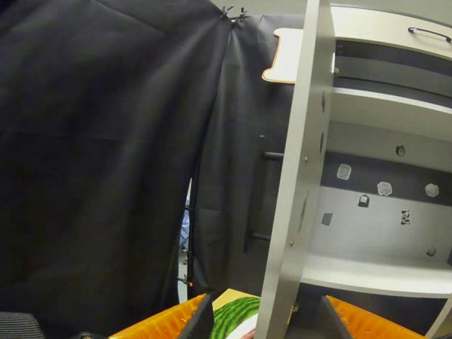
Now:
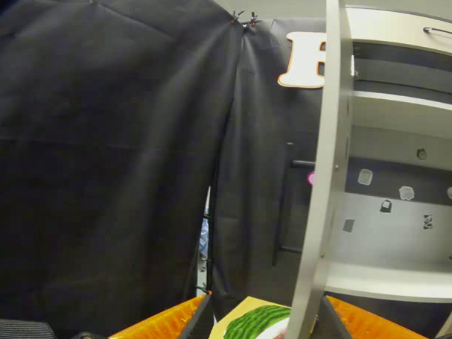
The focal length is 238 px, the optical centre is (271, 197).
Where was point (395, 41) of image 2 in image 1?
[379, 40]
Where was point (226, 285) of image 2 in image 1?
[207, 277]
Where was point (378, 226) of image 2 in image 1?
[356, 221]
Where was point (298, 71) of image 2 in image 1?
[282, 66]
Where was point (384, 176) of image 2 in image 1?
[363, 172]
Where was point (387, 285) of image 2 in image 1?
[362, 278]
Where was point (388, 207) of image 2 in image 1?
[365, 202]
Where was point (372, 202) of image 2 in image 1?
[350, 196]
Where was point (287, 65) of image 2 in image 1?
[272, 60]
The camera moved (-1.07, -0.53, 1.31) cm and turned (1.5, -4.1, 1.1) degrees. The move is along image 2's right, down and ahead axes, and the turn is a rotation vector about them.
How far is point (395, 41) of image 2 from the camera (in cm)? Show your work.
In image 1: (379, 40)
Lens distortion: too large to triangulate
Estimated depth ≈ 35.5 cm
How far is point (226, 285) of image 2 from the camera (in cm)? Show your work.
In image 1: (207, 277)
Lens distortion: too large to triangulate
Estimated depth ≈ 82.5 cm
